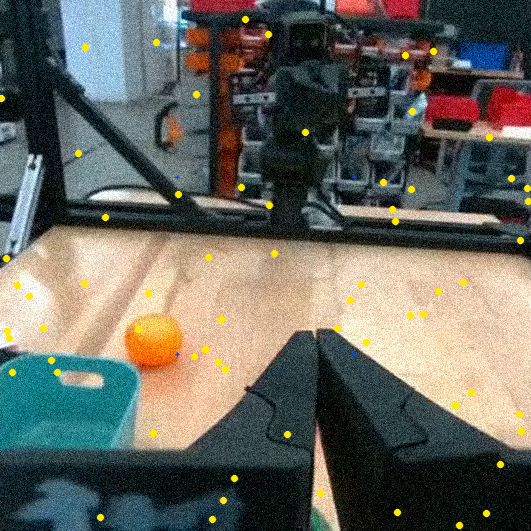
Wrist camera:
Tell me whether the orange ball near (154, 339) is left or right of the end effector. Left.
